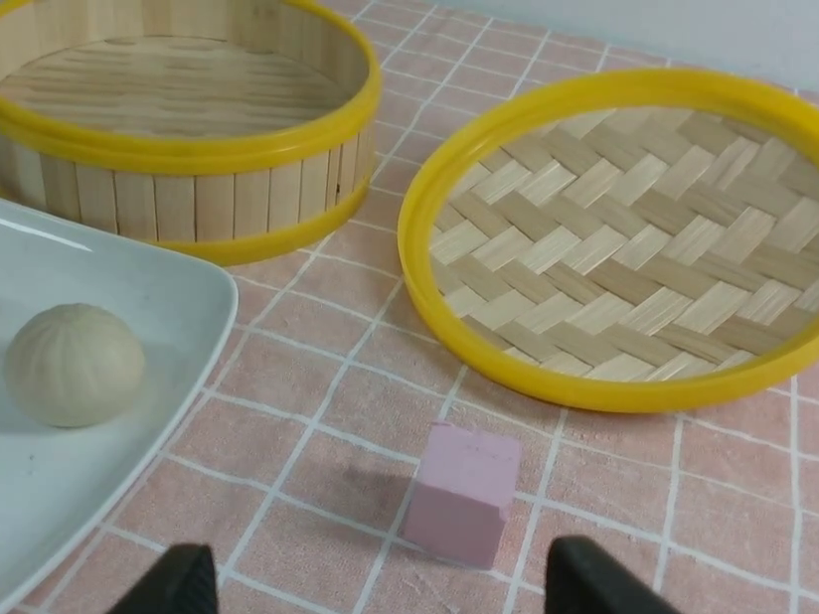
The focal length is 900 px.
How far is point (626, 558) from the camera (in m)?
0.339
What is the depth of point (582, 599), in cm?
10.0
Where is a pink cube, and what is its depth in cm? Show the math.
Pixel: (467, 473)
Opposite edges: (445, 557), (479, 432)
Size in pixels = √((479 − 445)² + (557 − 432)²) = 130 px
Physical size ≈ 4.8 cm
Depth = focal length × physical size ÷ size in pixels = 900 × 4.8 ÷ 130 = 33.2 cm
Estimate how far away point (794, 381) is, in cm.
43.1
